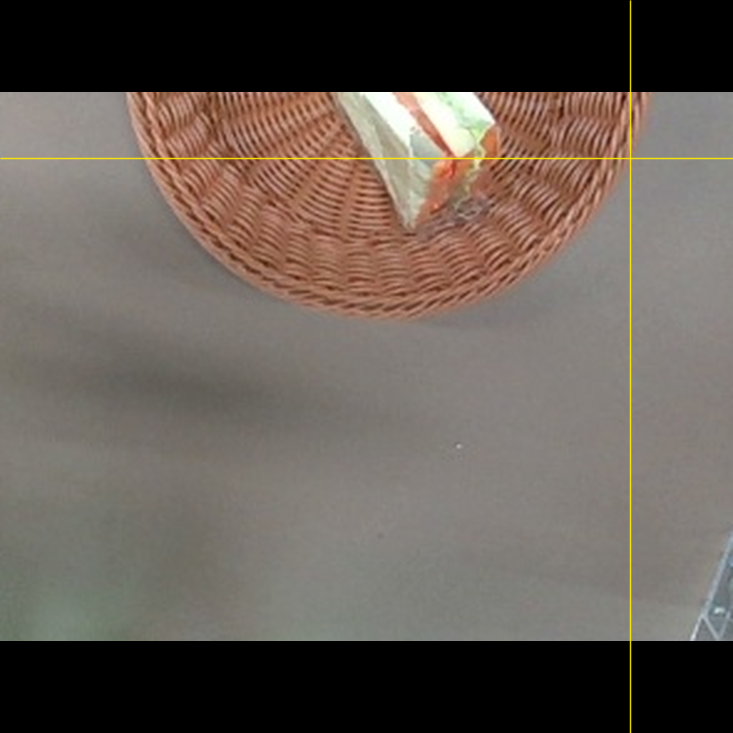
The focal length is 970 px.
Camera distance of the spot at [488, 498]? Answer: roughly 69.3 cm
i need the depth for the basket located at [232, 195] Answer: roughly 57.7 cm
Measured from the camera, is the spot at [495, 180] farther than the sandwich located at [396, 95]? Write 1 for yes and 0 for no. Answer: 1
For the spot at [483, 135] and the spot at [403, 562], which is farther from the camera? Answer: the spot at [403, 562]
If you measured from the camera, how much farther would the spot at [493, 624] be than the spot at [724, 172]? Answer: roughly 12.1 cm
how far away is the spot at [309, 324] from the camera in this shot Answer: roughly 64.3 cm
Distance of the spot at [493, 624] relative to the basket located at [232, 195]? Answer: roughly 37.8 cm
